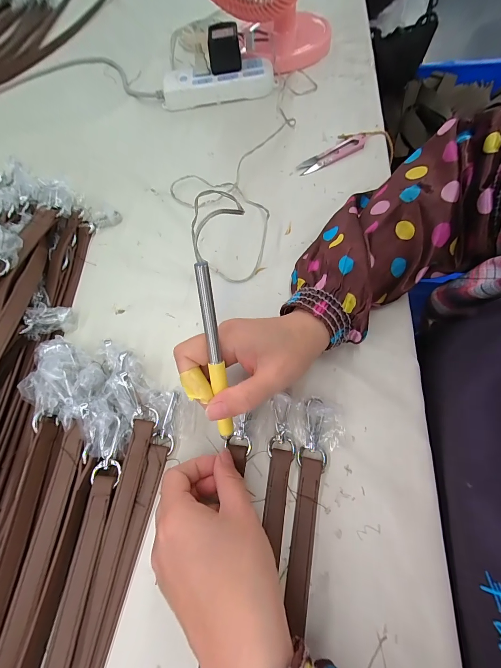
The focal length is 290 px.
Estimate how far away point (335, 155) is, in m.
0.387
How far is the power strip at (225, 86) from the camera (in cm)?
49.8
